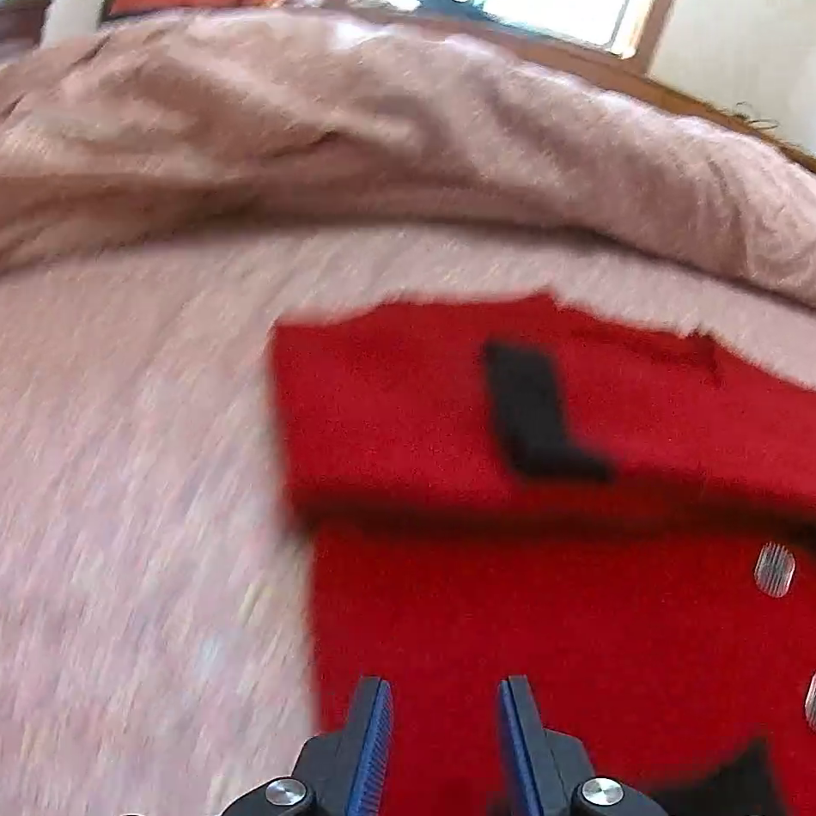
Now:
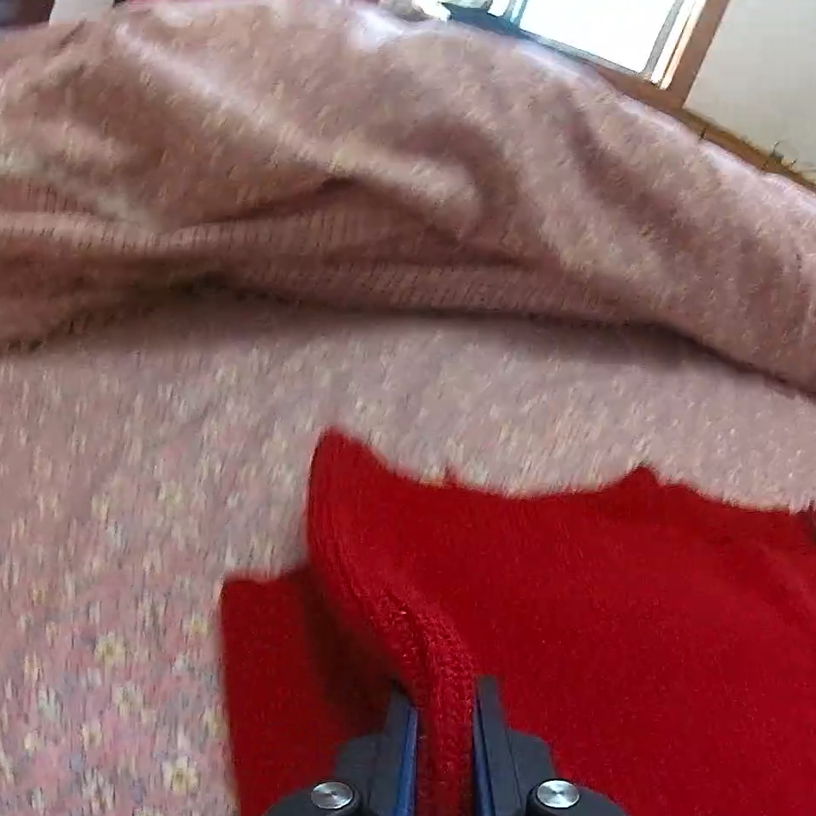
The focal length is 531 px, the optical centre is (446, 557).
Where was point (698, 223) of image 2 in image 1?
[585, 145]
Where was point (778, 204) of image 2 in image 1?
[662, 130]
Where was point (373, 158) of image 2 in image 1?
[352, 119]
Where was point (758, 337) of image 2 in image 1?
[656, 230]
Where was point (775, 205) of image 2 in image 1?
[657, 130]
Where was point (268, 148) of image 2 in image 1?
[283, 117]
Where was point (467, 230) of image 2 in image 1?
[418, 161]
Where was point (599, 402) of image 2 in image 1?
[516, 268]
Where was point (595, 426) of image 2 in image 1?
[513, 277]
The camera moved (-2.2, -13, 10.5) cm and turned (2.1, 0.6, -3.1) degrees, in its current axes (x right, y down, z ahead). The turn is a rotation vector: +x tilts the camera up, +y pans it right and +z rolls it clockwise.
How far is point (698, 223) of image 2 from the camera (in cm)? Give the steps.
In image 1: (585, 145)
Lens distortion: too large to triangulate
Depth ≈ 26.1 cm
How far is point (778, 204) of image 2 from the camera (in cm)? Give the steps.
In image 1: (662, 130)
Lens distortion: too large to triangulate
Depth ≈ 28.9 cm
